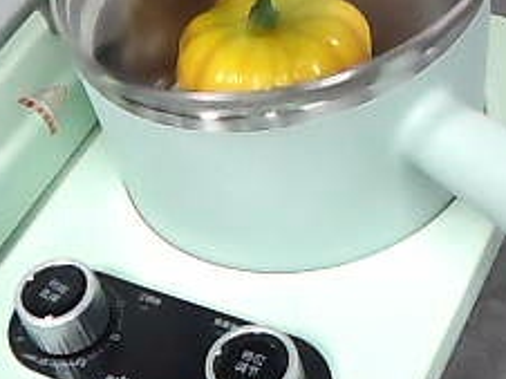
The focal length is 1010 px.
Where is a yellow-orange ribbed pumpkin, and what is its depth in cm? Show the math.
Position in the image: (272, 37)
Edge pixels: (176, 50), (366, 18)
Apparent size = √((366 - 176)² + (50 - 18)²) = 193 px
True size ≈ 7.7 cm
Distance = focal length × true size / apparent size = 1010 × 7.7 / 193 = 40.3 cm
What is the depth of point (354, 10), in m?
0.403
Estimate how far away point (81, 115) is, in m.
0.456
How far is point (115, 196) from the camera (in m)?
0.438
